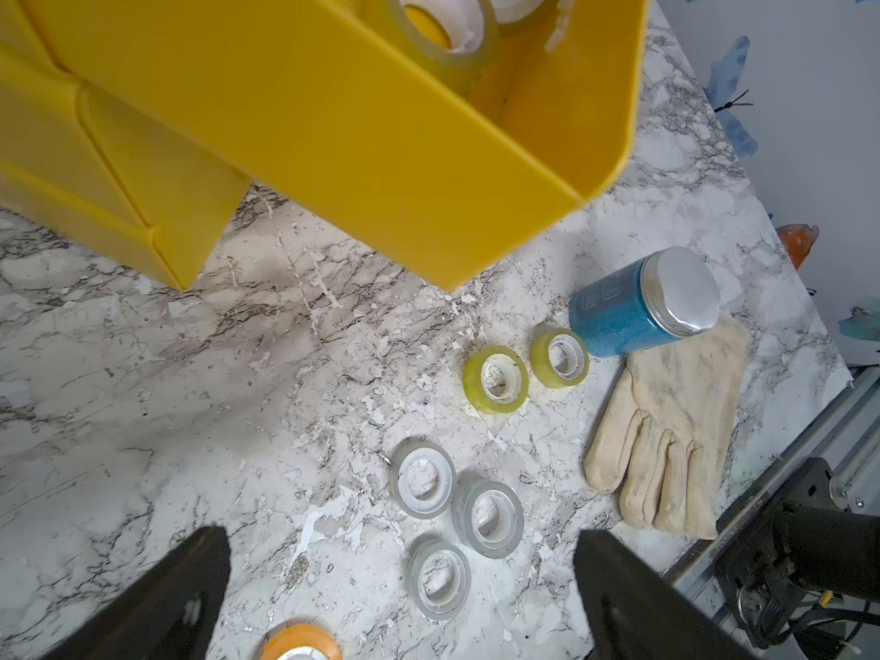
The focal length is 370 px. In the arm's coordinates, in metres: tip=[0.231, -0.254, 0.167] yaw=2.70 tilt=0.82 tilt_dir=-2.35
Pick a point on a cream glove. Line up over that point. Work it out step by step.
Cream glove: at (669, 422)
Spot straight below the gripper: (319, 492)
Gap right in the picture ≈ 0.306 m
Gap up in the picture ≈ 0.046 m
Picture right, in the arm's axes = (cos(yaw), sin(yaw)) = (cos(2.70), sin(2.70)) = (-0.904, 0.427)
Picture up, in the arm's axes = (-sin(yaw), cos(yaw)) = (-0.427, -0.904)
Move = gap right × picture right + gap up × picture up = 0.306 × (-0.904, 0.427) + 0.046 × (-0.427, -0.904) = (-0.296, 0.089) m
Target = tip + move = (0.231, -0.254) + (-0.296, 0.089) = (-0.065, -0.165) m
Distance to move = √((-0.296)² + 0.089²) = 0.309 m
Lined up already (within 0.02 m)? 0.309 ≥ 0.02, so no
